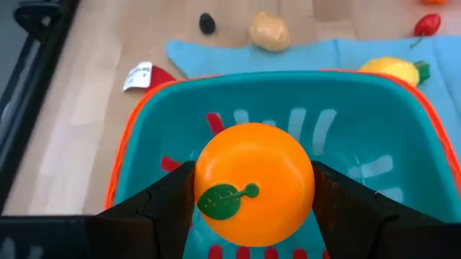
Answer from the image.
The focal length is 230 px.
Quick one: lateral offset from the jaws to the round orange fruit @ (253, 188)? Tell me briefly. It comes to 0.002 m to the left.
